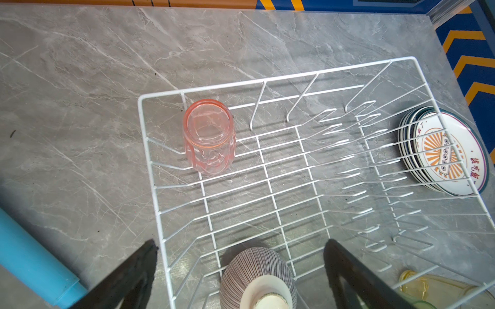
**The pink tumbler near column 208, row 133 and the dish rack near column 317, row 180: which one is farther from the gripper's fingertips?**
dish rack

**To get the light-blue cylinder near column 35, row 273 onto the pink tumbler near column 208, row 133, is the required image direction down or up?**
up

**What horizontal direction, left or right, takes the light-blue cylinder near column 35, row 273 to the pink tumbler near column 208, row 133 in this picture?**
right

**does moving the light-blue cylinder near column 35, row 273 to the dish rack near column 317, row 180 mean bringing it closer to the camera or farther from the camera?**
farther

